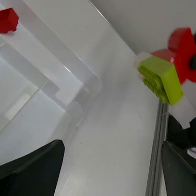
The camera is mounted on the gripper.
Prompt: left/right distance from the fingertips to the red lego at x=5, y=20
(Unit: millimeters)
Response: Estimate: 175 millimeters left.

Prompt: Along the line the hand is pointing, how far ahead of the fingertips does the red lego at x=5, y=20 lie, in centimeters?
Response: Approx. 24.2 centimeters.

